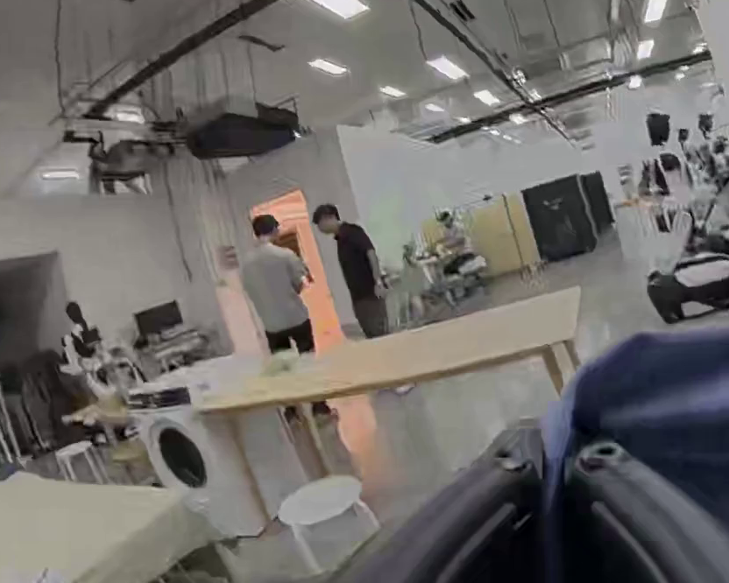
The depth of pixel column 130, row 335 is 7107 mm.
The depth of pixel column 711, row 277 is 2903 mm.
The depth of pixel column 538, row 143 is 7130 mm.
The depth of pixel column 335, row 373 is 2219 mm.
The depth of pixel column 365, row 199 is 7166 mm.
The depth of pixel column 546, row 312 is 1944 mm.
